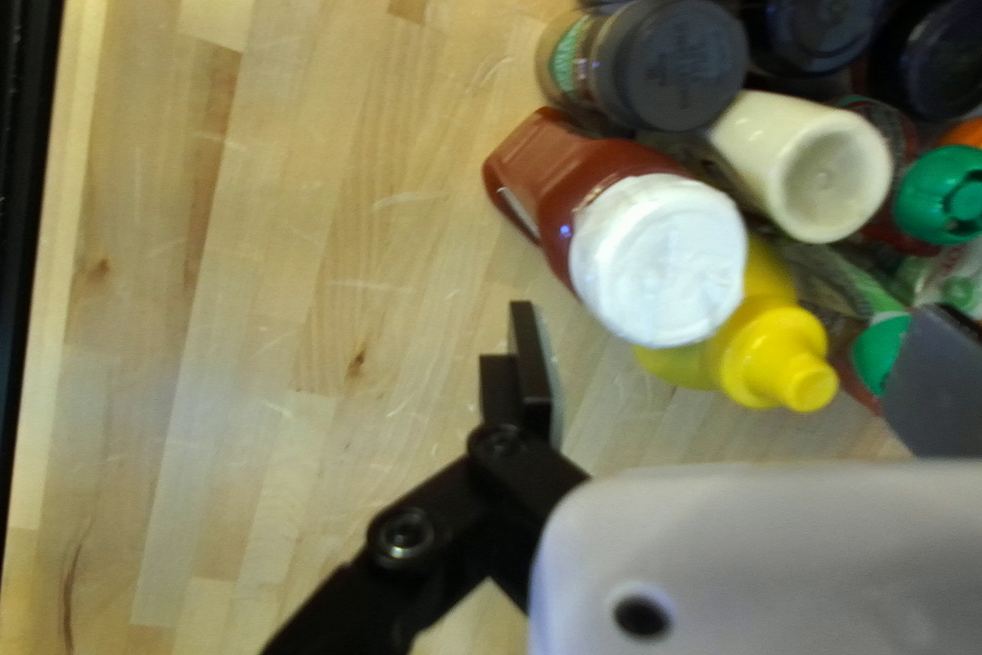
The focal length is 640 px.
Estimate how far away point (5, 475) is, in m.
0.35
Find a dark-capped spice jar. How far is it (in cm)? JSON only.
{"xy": [676, 68], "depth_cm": 20.4}
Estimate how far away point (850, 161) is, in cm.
20.2
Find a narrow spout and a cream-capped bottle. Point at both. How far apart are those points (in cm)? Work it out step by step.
Narrow spout: pixel (790, 352), depth: about 21.4 cm
Cream-capped bottle: pixel (821, 170), depth: about 20.3 cm
Offset in the image plane: about 5.9 cm
Depth offset = 21.4 - 20.3 = 1.1 cm
Distance = sqrt(offset in the image plane^2 + depth offset^2) = sqrt(5.9^2 + 1.1^2) = 6.0 cm
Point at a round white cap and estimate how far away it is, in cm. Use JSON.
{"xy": [659, 259], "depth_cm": 18.9}
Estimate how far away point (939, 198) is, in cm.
20.0
